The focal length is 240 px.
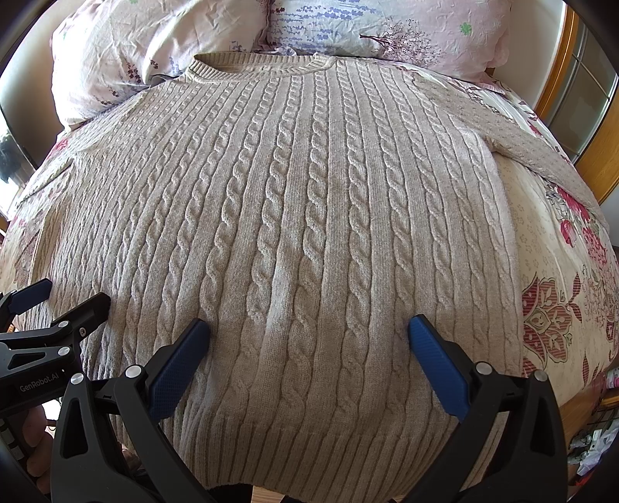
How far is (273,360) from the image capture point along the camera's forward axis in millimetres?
99

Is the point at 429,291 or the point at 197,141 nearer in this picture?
the point at 429,291

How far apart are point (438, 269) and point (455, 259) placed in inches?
0.60

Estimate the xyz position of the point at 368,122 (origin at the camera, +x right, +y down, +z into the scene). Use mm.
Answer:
(49, -105, 170)

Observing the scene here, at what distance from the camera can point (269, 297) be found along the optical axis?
0.365ft

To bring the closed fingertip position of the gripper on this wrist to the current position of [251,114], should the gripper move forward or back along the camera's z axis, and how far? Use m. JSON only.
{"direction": "forward", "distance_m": 0.048}

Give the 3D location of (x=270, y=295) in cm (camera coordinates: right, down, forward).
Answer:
(-1.8, 2.1, 11.2)

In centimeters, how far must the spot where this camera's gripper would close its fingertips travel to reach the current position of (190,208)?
9.6

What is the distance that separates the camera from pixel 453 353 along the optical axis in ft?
0.235

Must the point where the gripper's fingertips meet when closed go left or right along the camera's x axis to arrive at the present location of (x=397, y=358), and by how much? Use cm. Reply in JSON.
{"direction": "right", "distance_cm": 4.2}

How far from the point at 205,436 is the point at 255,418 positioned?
30 millimetres

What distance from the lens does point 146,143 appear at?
6.44 inches

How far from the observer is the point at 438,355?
0.076 meters

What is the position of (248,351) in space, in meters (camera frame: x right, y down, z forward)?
(-0.028, 0.046, 0.101)

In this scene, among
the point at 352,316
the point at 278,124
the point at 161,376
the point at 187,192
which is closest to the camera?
the point at 161,376

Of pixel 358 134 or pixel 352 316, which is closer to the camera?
pixel 352 316

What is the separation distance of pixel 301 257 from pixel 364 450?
10.3cm

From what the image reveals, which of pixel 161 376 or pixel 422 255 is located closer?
pixel 161 376

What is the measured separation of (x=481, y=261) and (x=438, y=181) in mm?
62

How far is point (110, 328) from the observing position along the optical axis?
0.327 feet

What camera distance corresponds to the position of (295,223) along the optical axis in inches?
5.06

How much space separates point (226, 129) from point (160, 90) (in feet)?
0.573

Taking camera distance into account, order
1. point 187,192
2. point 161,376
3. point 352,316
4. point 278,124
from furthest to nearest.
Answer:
point 278,124, point 187,192, point 352,316, point 161,376

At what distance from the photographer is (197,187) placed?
0.454ft

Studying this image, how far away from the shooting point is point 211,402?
92 mm

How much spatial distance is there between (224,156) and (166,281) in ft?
0.306

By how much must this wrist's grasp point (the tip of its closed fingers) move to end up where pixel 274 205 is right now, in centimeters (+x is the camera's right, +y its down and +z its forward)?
(-2.1, -6.3, 0.5)
